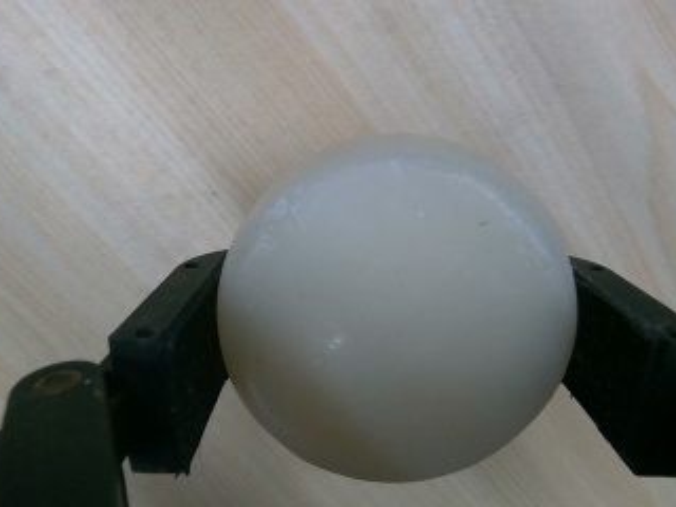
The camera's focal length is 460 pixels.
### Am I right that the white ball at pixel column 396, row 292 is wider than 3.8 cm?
yes

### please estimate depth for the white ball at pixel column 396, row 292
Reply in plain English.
The z-distance from the camera to the white ball at pixel column 396, row 292 is 7.4 cm.

